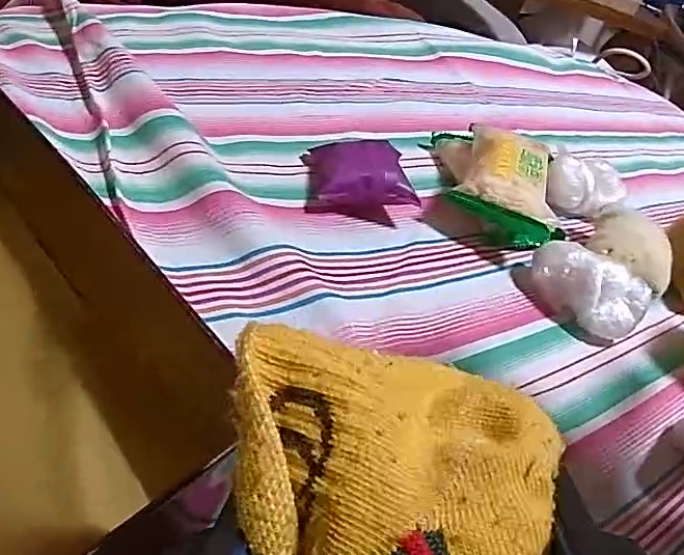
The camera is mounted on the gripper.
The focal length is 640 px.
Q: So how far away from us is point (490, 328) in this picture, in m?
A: Roughly 0.317 m.
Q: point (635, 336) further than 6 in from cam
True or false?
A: true
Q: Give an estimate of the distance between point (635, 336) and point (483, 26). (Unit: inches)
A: approx 23.1 in
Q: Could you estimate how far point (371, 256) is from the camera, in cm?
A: 32.9 cm.
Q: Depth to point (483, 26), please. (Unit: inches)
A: The camera is 31.6 in from point (483, 26).
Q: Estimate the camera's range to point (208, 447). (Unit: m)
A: It's about 0.207 m away.
